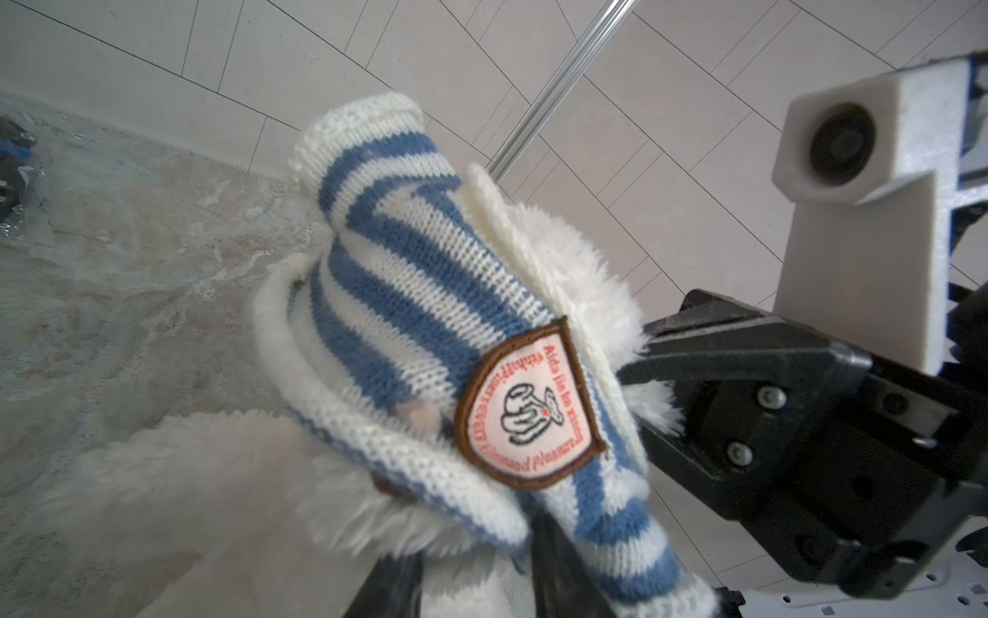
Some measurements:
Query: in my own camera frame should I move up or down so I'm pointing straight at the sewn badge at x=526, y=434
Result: Up.
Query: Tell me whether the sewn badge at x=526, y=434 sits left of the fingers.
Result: No.
